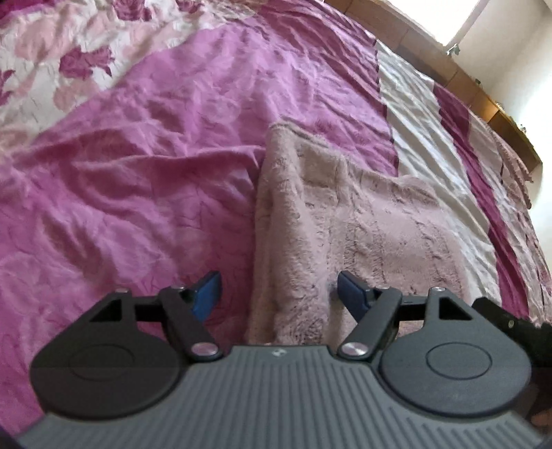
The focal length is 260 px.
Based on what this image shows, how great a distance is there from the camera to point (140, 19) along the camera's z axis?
0.351 metres

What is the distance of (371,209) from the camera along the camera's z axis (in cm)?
21.5

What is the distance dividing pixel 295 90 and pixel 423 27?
2.714m

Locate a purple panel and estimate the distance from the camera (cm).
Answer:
(137,155), 20.2 cm

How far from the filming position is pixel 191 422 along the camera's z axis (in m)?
0.035

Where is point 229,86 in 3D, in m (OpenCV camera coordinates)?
(-0.068, -0.174, 0.320)

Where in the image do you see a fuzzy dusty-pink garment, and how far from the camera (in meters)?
[345,221], 0.192 meters

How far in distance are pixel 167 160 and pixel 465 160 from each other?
0.756 meters

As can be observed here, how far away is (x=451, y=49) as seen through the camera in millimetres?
1707

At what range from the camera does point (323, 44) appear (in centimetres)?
59.0

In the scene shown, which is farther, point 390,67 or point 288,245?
point 390,67

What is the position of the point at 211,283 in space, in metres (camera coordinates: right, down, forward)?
(-0.036, 0.037, 0.129)

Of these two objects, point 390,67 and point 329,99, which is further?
point 390,67

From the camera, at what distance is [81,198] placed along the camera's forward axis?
0.162 m

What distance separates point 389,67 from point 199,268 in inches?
33.95

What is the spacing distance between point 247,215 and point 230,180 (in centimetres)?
3.6

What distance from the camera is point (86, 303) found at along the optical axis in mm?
125

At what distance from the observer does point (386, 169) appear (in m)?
0.372

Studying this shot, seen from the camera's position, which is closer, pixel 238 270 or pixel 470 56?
pixel 238 270
